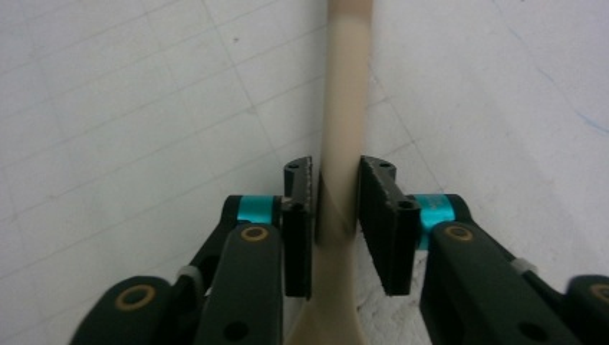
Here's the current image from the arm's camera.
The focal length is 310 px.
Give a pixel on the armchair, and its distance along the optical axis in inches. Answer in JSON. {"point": null, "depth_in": null}
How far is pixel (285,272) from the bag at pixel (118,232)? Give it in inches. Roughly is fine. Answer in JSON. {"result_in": null}
